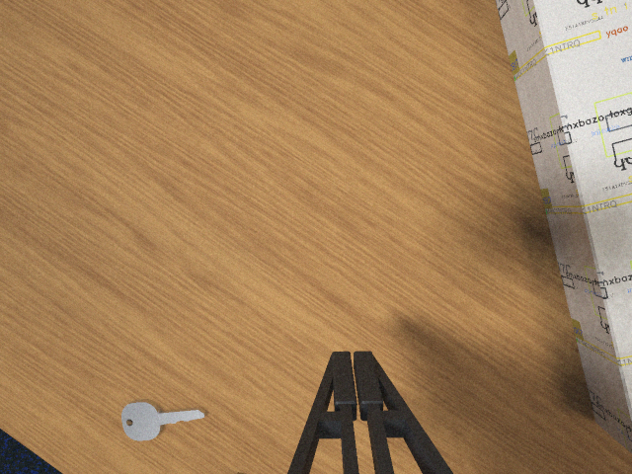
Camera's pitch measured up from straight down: 7°
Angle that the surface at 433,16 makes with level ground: 0°
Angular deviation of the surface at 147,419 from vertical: 90°
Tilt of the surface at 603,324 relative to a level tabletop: 89°
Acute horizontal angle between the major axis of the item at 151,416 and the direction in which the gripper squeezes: 7°
